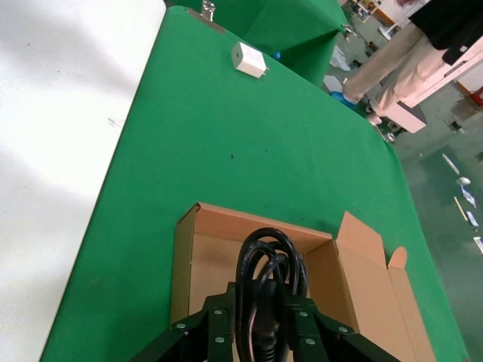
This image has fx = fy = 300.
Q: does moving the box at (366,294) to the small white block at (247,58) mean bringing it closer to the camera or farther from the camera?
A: farther
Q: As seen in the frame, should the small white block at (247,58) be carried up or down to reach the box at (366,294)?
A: down
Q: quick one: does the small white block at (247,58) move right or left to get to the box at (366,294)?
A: right
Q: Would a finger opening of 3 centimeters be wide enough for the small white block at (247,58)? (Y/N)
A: N
